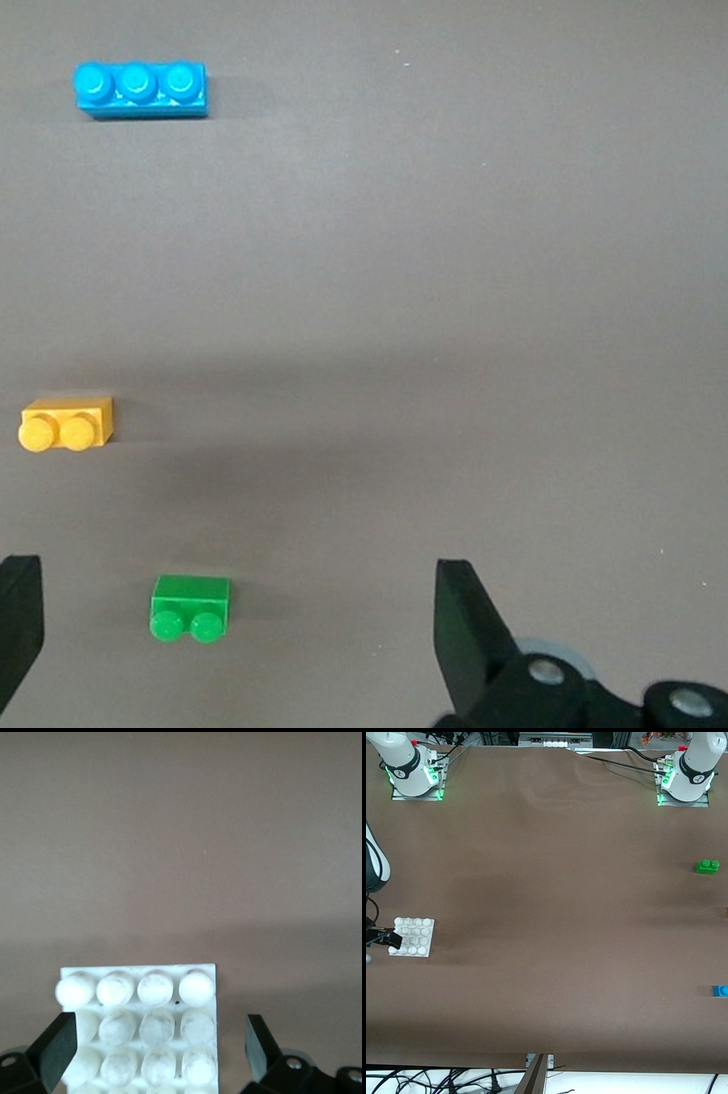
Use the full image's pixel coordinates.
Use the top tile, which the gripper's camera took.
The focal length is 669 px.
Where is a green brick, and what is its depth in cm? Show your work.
Position in the image: (191, 608)
Opposite edges: (150, 606), (229, 611)
Size in pixels = sqrt((229 - 150)**2 + (611 - 606)**2) = 79 px
True size ~ 6.5 cm
Depth = focal length * true size / size in pixels = 669 * 6.5 / 79 = 55.0 cm
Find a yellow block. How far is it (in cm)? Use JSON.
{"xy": [66, 421], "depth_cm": 50.6}
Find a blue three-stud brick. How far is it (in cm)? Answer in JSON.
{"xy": [144, 86], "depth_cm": 48.2}
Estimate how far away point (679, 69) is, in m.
0.542
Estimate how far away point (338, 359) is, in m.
0.566
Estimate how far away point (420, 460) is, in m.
0.581
